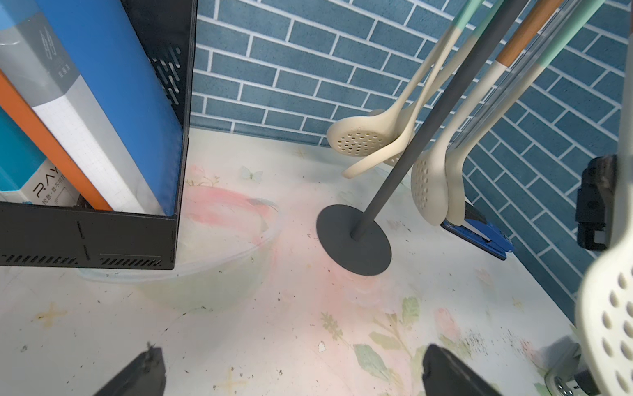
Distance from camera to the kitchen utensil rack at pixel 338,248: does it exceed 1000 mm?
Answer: no
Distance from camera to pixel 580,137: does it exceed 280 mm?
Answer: yes
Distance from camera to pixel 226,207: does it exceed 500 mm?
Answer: no
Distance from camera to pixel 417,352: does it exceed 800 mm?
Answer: no
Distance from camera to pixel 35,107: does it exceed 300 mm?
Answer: no
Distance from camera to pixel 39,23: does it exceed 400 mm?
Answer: no
